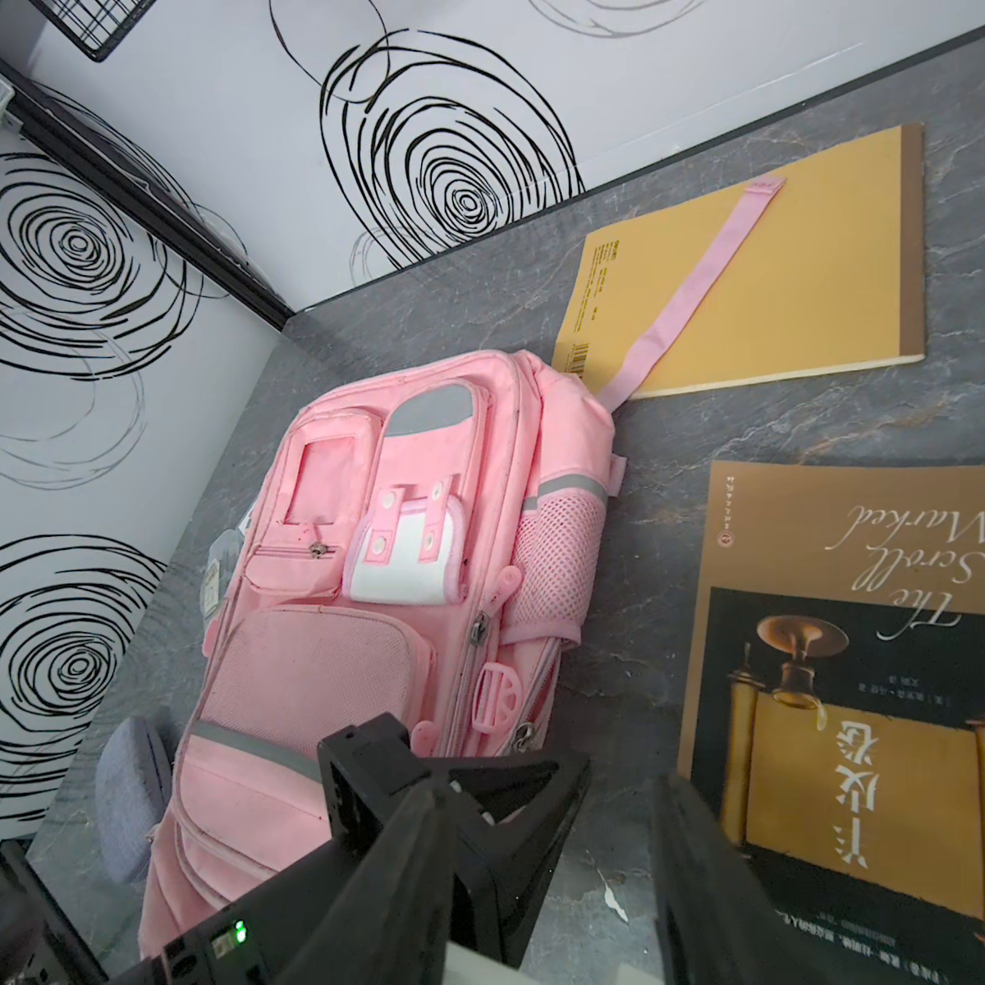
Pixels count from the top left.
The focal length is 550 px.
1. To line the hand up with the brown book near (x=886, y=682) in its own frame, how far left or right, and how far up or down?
right: 5.7 inches and down: 3.3 inches
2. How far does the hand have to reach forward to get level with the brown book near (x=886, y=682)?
4.3 inches
